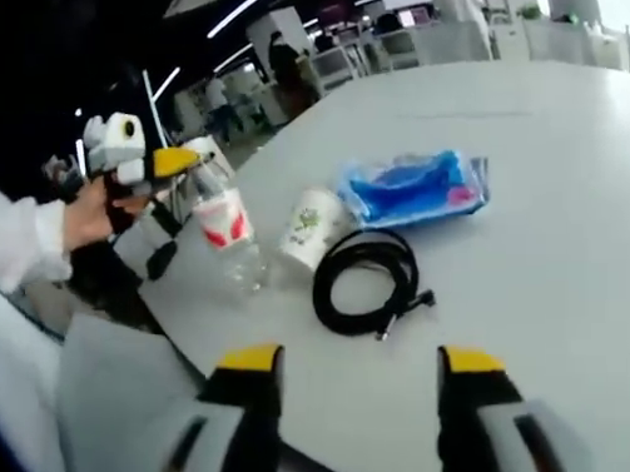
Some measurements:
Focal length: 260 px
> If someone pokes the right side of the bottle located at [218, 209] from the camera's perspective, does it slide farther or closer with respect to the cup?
Farther
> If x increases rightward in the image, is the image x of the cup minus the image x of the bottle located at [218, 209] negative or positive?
Positive
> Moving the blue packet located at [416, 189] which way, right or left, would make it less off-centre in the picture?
Left
